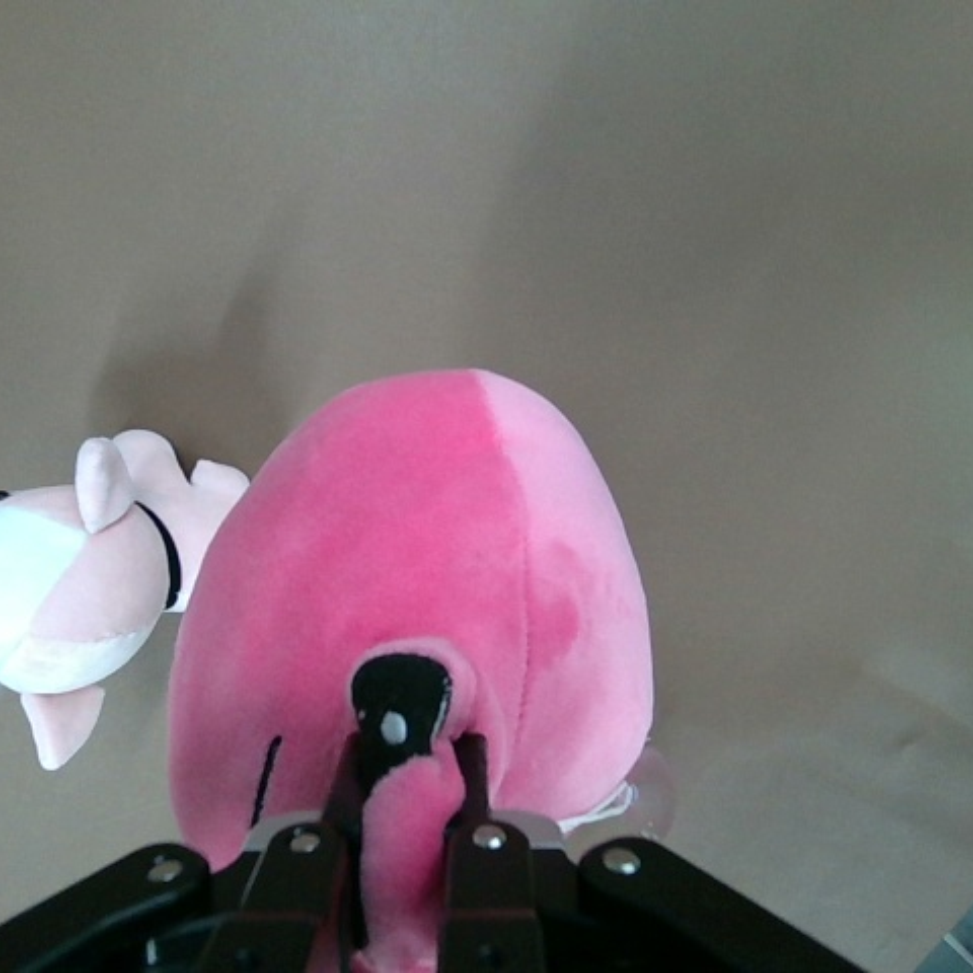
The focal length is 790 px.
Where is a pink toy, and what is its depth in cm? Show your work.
Location: (428, 536)
Endpoints: (244, 497), (566, 820)
Apparent size = √((566 - 244)² + (820 - 497)²) = 456 px
True size ≈ 11.0 cm
Distance from the camera = focal length · true size / apparent size = 790 · 11.0 / 456 = 19.1 cm
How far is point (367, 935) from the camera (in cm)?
12.8
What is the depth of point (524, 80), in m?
0.449
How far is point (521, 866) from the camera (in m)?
0.111
